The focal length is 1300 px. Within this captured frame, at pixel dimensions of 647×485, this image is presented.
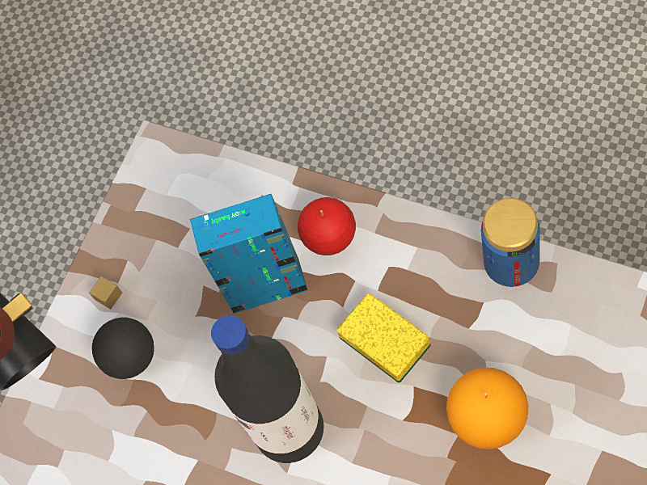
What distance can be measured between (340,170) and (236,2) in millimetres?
426

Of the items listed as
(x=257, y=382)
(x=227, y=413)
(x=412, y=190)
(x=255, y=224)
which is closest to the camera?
(x=257, y=382)

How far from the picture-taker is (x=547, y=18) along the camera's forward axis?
7.783 feet

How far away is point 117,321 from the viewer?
4.579ft

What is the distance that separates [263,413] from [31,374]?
1.203 feet

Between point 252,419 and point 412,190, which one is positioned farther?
point 412,190

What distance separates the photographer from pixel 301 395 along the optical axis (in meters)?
1.245

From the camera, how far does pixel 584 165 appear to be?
2.244 m

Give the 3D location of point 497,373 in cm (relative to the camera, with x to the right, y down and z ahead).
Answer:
(17.5, 13.1, 130.6)

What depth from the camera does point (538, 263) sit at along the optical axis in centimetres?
138.9

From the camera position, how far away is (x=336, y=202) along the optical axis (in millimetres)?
1423

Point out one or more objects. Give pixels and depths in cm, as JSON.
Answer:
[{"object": "sponge", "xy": [383, 337], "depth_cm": 137.8}, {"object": "block", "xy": [105, 293], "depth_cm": 145.1}]

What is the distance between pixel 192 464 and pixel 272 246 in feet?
0.836

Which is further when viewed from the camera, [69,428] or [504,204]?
[69,428]

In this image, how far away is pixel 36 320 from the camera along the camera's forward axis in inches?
89.67

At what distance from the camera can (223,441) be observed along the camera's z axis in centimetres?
138.6

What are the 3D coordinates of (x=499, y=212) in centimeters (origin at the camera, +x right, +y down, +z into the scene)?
(17.9, -3.1, 132.7)

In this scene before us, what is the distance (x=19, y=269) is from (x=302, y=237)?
3.415 feet
